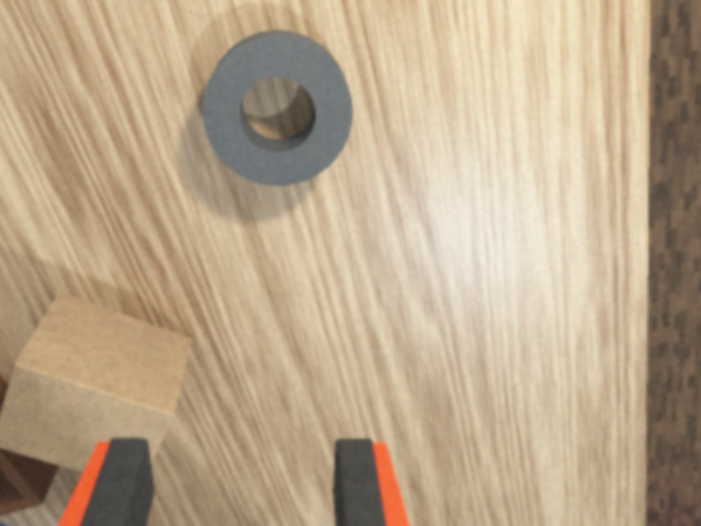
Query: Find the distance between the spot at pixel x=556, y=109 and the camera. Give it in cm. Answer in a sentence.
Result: The distance between the lens and the spot at pixel x=556, y=109 is 29 cm.
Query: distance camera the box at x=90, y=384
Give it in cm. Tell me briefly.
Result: The depth of the box at x=90, y=384 is 27 cm.
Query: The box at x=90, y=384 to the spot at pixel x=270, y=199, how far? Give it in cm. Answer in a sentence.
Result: From the box at x=90, y=384 to the spot at pixel x=270, y=199 it is 12 cm.
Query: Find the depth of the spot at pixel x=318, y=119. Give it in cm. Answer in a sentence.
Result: The spot at pixel x=318, y=119 has a depth from the camera of 26 cm.
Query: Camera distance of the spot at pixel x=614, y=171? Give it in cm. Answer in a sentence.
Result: In this image, the depth of the spot at pixel x=614, y=171 is roughly 30 cm.
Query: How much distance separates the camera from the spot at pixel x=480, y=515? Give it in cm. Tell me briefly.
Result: The depth of the spot at pixel x=480, y=515 is 41 cm.
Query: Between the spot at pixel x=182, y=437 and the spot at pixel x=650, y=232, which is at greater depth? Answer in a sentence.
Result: When the spot at pixel x=182, y=437 and the spot at pixel x=650, y=232 are compared by camera distance, the farther is the spot at pixel x=650, y=232.
